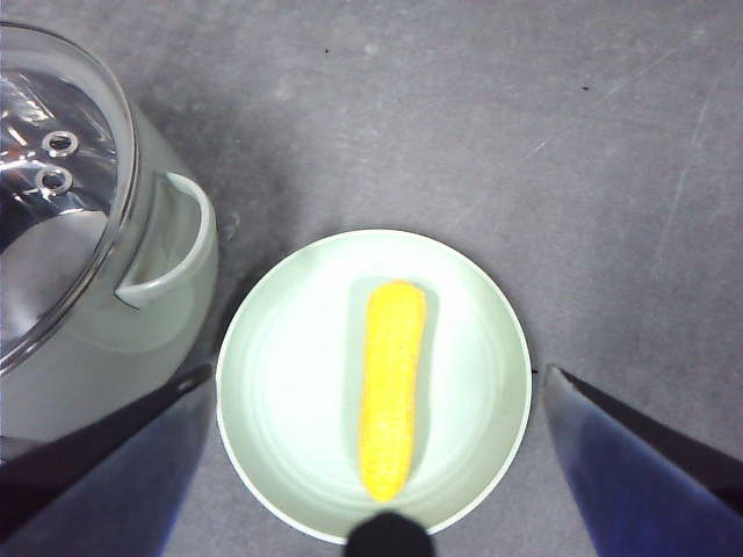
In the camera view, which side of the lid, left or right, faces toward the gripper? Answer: right
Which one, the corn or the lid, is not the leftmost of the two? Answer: the corn
